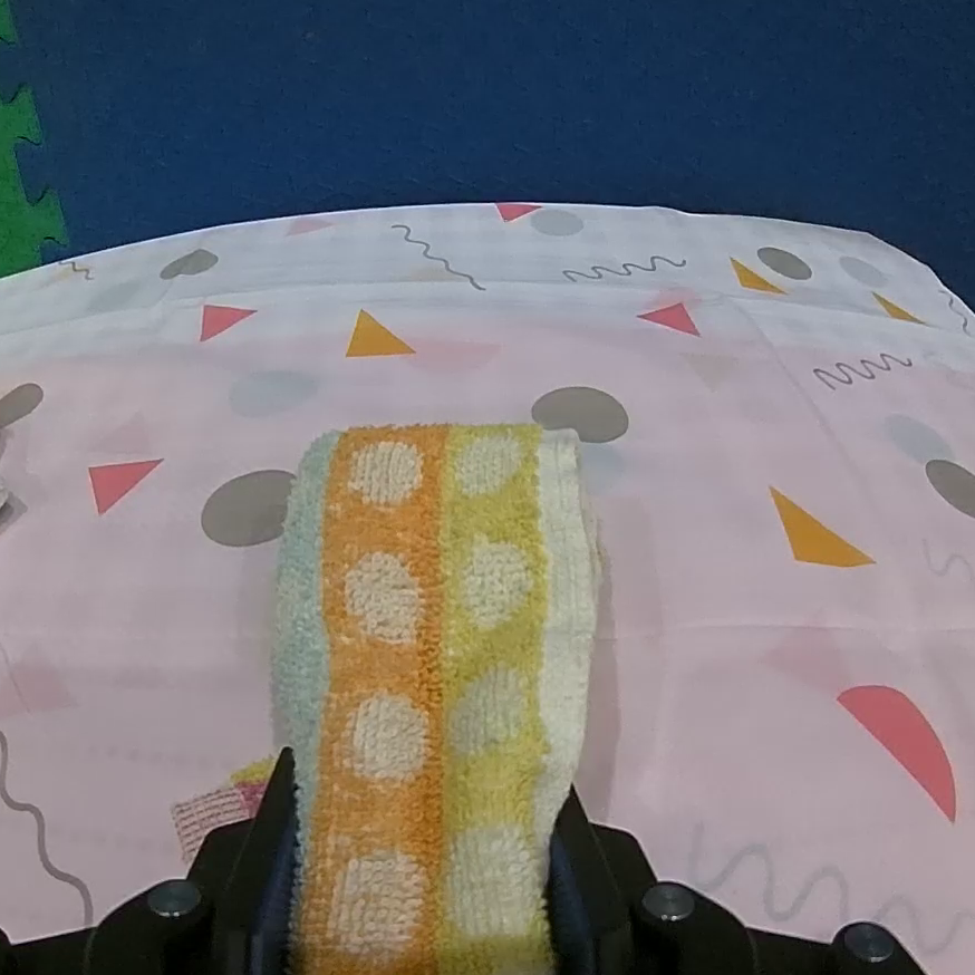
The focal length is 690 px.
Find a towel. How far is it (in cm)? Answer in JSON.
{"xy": [436, 554], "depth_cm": 11.7}
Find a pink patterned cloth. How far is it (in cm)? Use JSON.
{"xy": [914, 675], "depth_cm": 13.5}
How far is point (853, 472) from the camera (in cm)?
18.5
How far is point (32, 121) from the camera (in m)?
0.294
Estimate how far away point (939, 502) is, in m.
0.176
